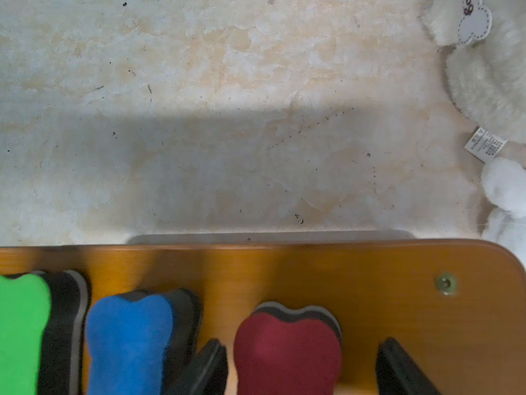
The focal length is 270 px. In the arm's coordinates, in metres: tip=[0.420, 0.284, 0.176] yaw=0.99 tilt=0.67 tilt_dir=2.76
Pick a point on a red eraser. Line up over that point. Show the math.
Red eraser: pixel (287, 365)
Where the gripper would land: (294, 353)
Offset right in the image: about -0.001 m
Offset up in the image: about -0.001 m
Image right, in the arm's axes = (cos(yaw), sin(yaw)) = (cos(0.99), sin(0.99)) = (0.549, 0.836)
Image up, in the arm's axes = (-sin(yaw), cos(yaw)) = (-0.836, 0.549)
Move = offset right * image right + offset up * image up = -0.001 * (0.549, 0.836) + (-0.001) * (-0.836, 0.549) = (0.000, -0.001) m
Target = tip + move = (0.420, 0.284) + (0.000, -0.001) = (0.420, 0.283) m
Length of the move = sqrt(0.000^2 + (-0.001)^2) = 0.001 m
Lined up before moving (within 0.02 m)? 0.001 < 0.02, so yes
